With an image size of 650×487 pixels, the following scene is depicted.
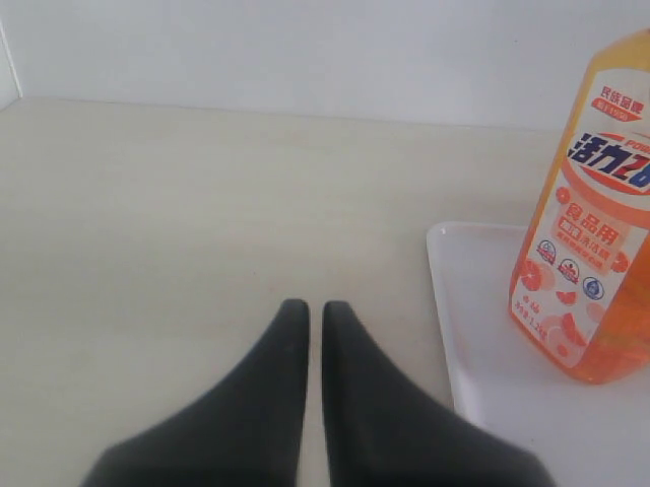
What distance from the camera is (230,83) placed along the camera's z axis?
26.83 inches

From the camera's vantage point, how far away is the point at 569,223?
0.976ft

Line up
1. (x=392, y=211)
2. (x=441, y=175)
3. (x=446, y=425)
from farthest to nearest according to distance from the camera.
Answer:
1. (x=441, y=175)
2. (x=392, y=211)
3. (x=446, y=425)

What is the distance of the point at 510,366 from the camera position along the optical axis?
33.6 centimetres

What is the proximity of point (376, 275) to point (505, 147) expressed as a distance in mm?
315

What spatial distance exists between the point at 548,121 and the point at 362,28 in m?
0.277

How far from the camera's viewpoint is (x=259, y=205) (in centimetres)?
50.1

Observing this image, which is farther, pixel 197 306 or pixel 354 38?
pixel 354 38

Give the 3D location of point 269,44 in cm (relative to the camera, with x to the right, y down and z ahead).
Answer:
(-6.9, -22.6, 64.2)

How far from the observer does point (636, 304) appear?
0.265m

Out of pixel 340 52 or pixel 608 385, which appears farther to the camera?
pixel 340 52

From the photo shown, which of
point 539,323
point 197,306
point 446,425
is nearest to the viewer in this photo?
point 446,425

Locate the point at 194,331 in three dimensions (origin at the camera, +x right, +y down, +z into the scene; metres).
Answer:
(-0.092, 0.079, 0.357)

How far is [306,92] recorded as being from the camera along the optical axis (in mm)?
679

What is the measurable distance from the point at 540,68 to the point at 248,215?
416mm

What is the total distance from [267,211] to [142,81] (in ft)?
1.097

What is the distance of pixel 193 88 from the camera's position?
27.22 inches

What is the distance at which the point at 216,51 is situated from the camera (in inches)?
25.80

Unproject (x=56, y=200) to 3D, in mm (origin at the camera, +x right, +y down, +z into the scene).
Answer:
(-263, -20, 497)

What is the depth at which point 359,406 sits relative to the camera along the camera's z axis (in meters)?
0.071

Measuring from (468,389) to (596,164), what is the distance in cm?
15.5

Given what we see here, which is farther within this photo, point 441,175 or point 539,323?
point 441,175

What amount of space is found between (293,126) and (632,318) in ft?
1.593
